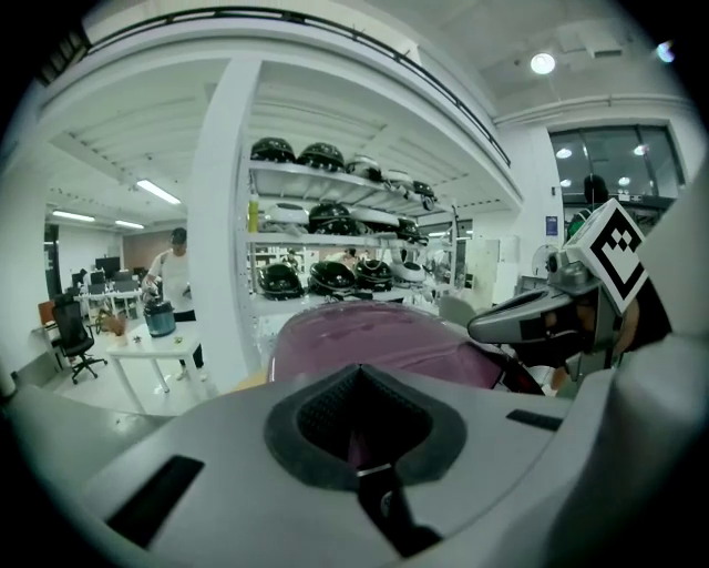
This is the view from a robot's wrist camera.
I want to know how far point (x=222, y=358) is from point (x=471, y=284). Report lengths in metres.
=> About 4.839 m, straight-line.
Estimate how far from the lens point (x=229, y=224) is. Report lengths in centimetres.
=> 68.4 cm, roughly.
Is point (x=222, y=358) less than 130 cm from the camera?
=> yes
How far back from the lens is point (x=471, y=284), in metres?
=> Looks like 3.833 m.
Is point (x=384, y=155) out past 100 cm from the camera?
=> yes
